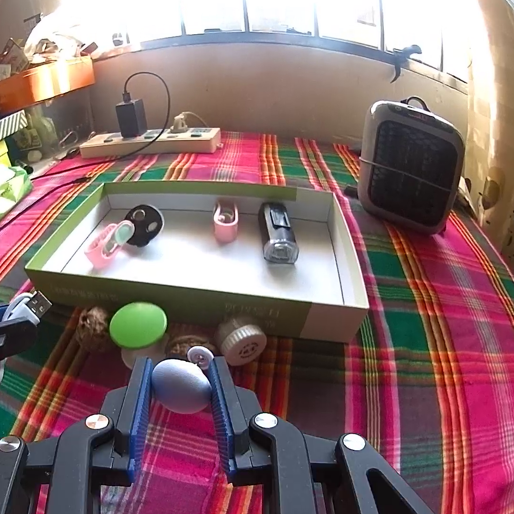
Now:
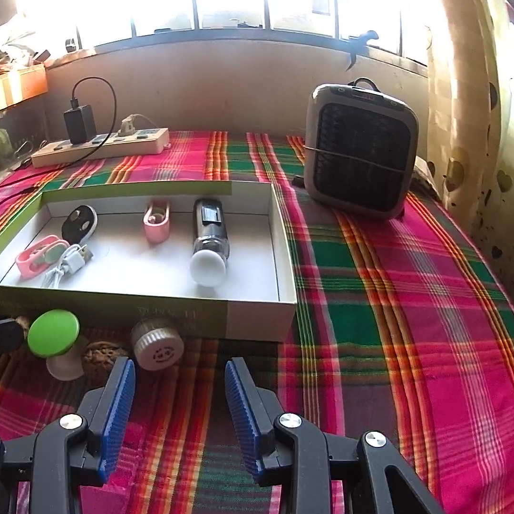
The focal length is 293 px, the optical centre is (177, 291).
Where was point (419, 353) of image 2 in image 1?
[459, 360]
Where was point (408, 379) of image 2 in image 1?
[450, 383]
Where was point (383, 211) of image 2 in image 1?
[429, 226]
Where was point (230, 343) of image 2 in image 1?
[303, 342]
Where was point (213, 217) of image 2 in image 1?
[281, 221]
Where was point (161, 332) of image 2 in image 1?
[249, 328]
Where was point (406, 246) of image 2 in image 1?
[448, 260]
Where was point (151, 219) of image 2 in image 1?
[221, 218]
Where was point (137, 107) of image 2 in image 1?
[188, 104]
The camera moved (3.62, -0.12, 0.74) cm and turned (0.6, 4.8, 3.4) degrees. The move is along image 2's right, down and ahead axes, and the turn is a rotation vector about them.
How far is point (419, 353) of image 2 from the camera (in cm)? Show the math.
Same point in image 1: (459, 360)
Lens distortion: too large to triangulate
Depth ≈ 14.6 cm
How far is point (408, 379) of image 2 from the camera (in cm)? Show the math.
Same point in image 1: (450, 383)
Lens distortion: too large to triangulate
Depth ≈ 13.6 cm
